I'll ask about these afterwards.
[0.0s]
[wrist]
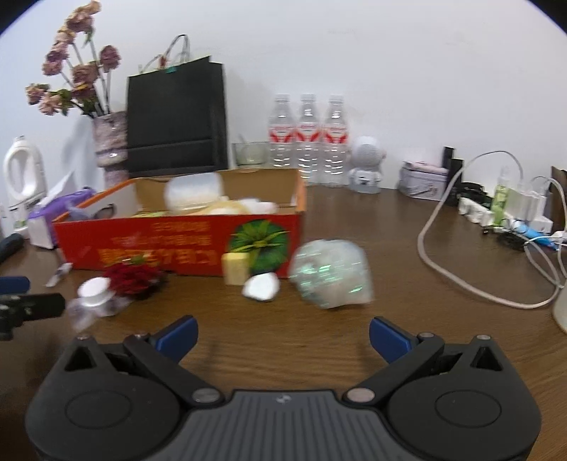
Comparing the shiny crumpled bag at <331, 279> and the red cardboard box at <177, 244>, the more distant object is the red cardboard box.
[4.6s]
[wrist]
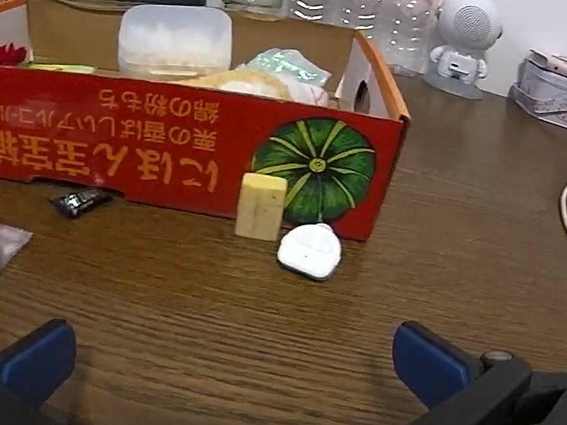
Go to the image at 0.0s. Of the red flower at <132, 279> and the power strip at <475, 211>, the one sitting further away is the power strip.
